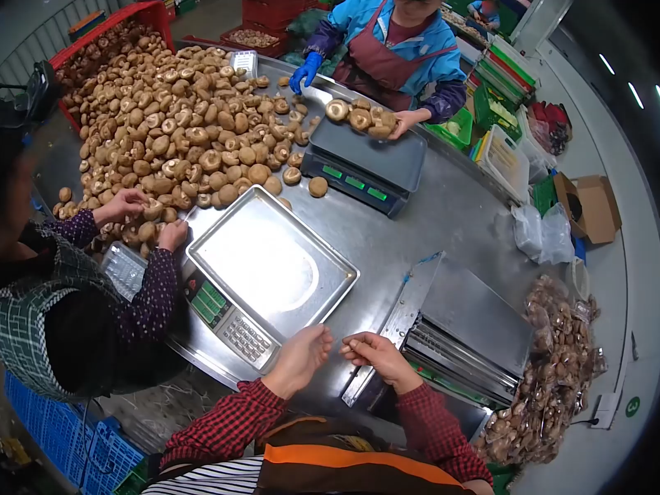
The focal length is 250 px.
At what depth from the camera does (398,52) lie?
2.135 ft

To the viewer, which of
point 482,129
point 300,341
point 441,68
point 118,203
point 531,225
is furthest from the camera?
point 482,129

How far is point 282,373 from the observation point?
35.6cm

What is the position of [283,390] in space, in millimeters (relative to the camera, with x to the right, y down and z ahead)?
(-69, 225, 346)

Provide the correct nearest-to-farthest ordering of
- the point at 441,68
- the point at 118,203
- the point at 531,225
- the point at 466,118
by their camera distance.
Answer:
1. the point at 118,203
2. the point at 441,68
3. the point at 531,225
4. the point at 466,118

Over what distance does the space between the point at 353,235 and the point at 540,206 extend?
1.507 m

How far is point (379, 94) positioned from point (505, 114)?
182.5cm

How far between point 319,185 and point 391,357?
51.0 cm

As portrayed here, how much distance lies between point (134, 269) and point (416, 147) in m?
0.900

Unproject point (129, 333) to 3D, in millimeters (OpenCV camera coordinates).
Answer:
(-319, 143, 294)

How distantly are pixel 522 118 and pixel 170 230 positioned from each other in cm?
289.6

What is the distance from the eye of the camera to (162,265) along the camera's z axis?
1.568 feet

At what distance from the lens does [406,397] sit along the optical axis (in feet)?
1.230

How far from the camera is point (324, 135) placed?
68.1 centimetres

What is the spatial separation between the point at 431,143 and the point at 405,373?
0.889 metres

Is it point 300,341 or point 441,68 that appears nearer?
point 300,341

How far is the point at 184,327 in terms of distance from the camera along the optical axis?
58.2 centimetres

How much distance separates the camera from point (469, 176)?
0.919 m

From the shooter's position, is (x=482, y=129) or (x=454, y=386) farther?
(x=482, y=129)

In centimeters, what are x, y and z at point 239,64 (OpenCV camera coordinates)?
(-37.7, -80.0, 83.3)

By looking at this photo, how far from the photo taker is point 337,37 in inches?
29.03

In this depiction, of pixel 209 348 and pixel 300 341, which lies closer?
pixel 300 341

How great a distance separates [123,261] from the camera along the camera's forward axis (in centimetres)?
50.5
